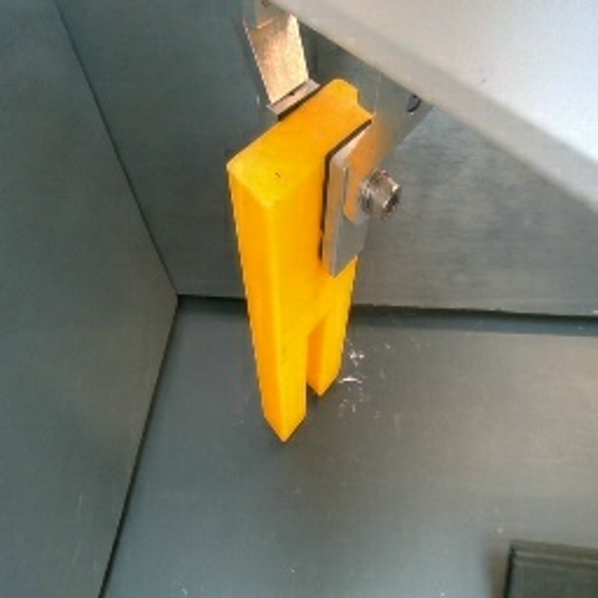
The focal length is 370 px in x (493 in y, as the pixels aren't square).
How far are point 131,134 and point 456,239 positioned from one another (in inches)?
9.55

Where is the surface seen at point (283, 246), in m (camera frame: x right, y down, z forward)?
(-0.003, -0.015, 0.130)

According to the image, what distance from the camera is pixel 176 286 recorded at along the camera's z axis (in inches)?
10.99

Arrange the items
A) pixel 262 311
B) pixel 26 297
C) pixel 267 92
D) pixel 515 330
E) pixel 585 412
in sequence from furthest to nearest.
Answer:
pixel 515 330 → pixel 585 412 → pixel 26 297 → pixel 262 311 → pixel 267 92

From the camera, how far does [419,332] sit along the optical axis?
0.864 feet

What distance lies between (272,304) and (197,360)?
0.135 m

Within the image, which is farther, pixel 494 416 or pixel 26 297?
pixel 494 416

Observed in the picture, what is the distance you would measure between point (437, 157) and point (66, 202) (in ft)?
0.812

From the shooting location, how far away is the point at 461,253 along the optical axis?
254mm

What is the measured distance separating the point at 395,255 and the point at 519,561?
15.0cm

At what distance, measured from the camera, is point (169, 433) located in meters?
0.239

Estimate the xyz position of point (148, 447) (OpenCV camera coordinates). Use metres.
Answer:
(-0.093, 0.071, 0.235)

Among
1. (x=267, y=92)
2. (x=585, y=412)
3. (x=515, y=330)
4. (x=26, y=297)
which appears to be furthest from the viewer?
(x=515, y=330)

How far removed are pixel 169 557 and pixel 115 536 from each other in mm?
33

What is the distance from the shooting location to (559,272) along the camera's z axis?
0.248 m

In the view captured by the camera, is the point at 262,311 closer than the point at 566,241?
Yes

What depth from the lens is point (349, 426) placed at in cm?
23.5

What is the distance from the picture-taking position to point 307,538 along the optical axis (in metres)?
0.206

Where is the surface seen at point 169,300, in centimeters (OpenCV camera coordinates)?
(-9.2, -0.1, 27.4)

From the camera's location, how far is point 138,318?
9.90 inches

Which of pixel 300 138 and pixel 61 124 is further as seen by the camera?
pixel 61 124

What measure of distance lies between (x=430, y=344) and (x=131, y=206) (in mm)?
230

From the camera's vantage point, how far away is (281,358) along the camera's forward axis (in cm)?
17.2
